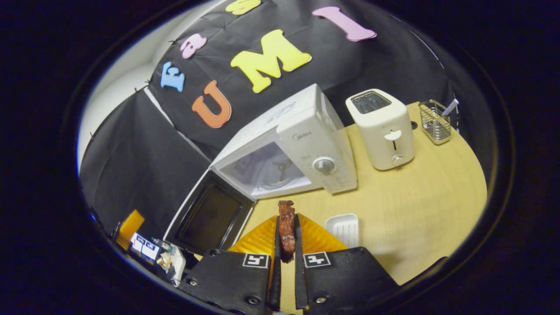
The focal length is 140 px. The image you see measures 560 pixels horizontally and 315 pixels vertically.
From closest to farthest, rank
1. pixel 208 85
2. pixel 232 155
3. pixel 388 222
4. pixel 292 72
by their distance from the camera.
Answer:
1. pixel 388 222
2. pixel 232 155
3. pixel 292 72
4. pixel 208 85

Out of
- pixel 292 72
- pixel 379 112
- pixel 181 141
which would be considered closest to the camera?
pixel 379 112

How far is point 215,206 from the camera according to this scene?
41.8cm

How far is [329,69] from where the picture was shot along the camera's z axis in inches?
17.84

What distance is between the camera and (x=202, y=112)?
756mm

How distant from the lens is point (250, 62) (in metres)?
0.520

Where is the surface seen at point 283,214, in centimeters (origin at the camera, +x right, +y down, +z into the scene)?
(0.1, 5.5, 11.8)

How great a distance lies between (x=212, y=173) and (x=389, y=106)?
0.553 metres

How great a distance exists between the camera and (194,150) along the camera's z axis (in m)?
0.969

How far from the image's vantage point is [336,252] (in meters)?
0.063

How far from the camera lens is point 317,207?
1.143 ft

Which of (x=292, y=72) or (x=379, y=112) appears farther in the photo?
(x=292, y=72)

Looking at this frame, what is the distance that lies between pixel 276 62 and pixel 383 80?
0.497 meters

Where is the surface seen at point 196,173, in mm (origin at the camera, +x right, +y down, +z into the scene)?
(-637, 104, 900)

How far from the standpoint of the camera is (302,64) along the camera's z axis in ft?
1.555

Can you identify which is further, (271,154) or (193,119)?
(193,119)

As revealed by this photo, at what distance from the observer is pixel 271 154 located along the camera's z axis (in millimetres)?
633

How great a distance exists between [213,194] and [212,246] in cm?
21.9

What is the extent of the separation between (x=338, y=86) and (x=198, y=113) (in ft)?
2.787

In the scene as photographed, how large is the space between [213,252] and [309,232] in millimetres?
76

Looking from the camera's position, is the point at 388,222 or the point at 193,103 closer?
the point at 388,222

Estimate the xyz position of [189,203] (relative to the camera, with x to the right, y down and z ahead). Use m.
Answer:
(-0.295, 0.153, 0.353)

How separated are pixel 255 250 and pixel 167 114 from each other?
1.330 m
